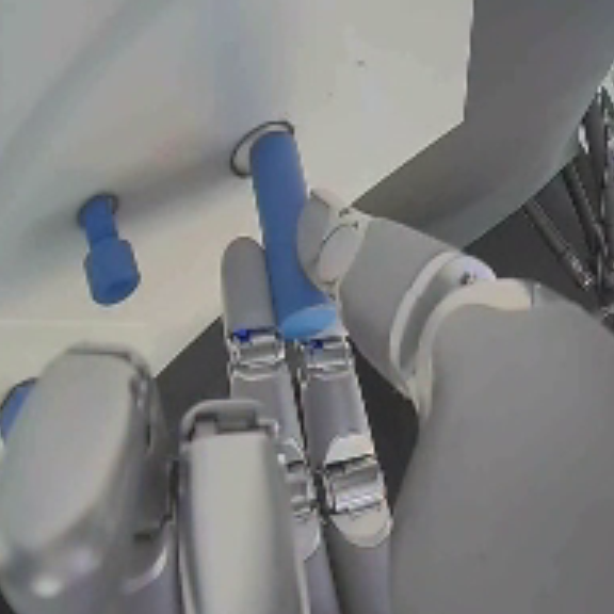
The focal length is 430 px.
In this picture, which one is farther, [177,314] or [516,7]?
[177,314]

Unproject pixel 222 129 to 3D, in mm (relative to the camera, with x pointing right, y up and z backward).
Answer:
(-25, 40, -121)

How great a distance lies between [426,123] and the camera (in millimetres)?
200

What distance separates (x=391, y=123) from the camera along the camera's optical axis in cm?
17.9

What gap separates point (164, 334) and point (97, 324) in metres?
0.056

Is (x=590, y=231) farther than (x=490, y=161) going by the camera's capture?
Yes

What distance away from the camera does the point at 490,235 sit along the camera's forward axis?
57.7 centimetres

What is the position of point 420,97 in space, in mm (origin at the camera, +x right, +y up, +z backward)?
(45, 73, -174)

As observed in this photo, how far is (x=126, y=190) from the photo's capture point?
0.378 feet

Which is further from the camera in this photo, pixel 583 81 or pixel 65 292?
pixel 583 81

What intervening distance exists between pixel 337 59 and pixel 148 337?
137 mm

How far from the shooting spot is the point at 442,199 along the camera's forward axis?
0.331 metres

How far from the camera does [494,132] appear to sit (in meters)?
0.265

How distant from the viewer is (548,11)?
15.9cm

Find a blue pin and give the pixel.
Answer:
(283, 238)

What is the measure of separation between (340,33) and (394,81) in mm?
44

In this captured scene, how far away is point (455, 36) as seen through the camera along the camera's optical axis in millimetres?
148

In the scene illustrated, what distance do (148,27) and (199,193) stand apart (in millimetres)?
60
